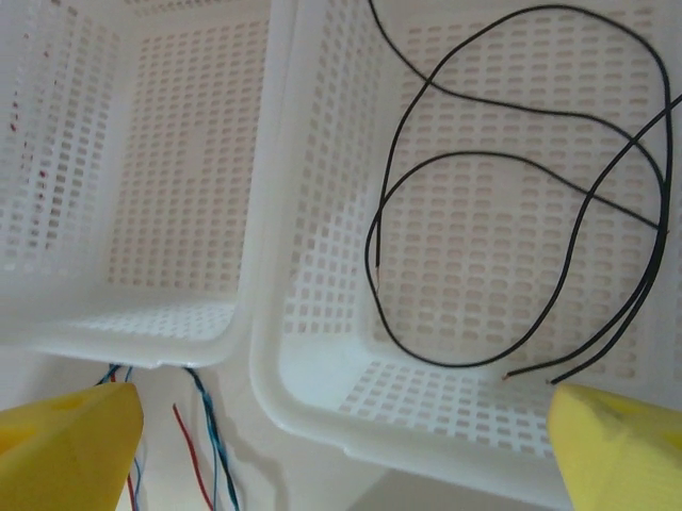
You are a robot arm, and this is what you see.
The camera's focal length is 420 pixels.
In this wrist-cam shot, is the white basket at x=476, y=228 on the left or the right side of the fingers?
right
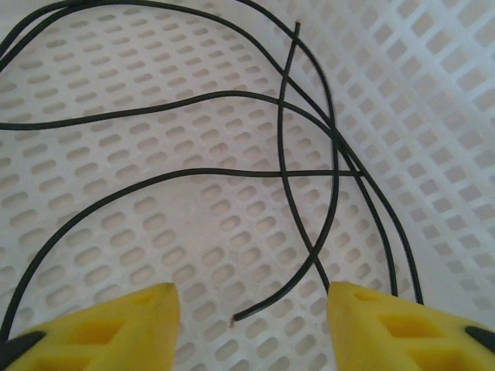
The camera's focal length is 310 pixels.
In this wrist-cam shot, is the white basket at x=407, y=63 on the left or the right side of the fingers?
right
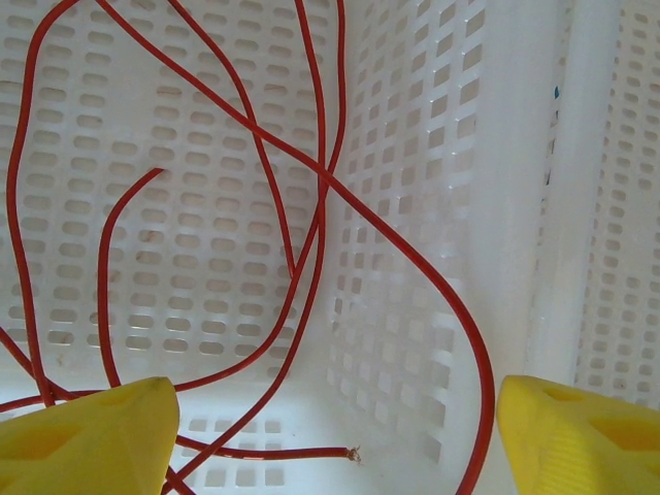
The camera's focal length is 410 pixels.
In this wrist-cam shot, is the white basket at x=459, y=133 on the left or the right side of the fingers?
right
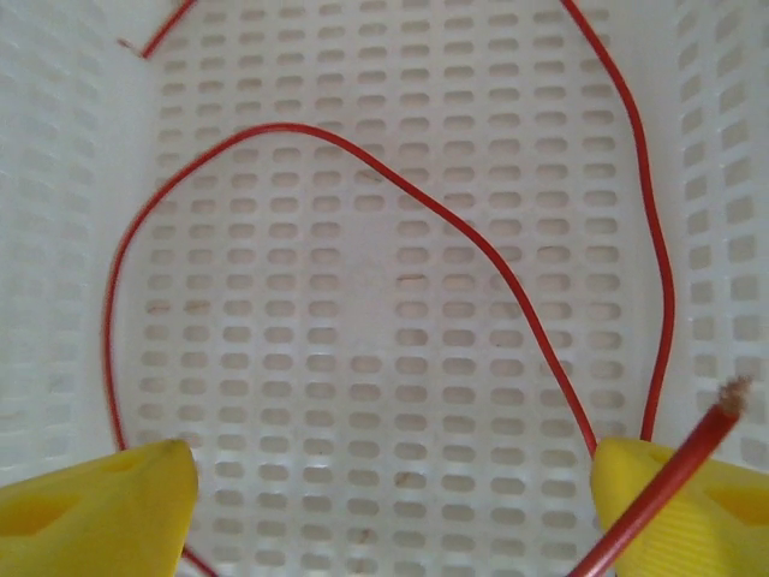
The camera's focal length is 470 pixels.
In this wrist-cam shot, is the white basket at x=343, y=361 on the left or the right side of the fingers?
left
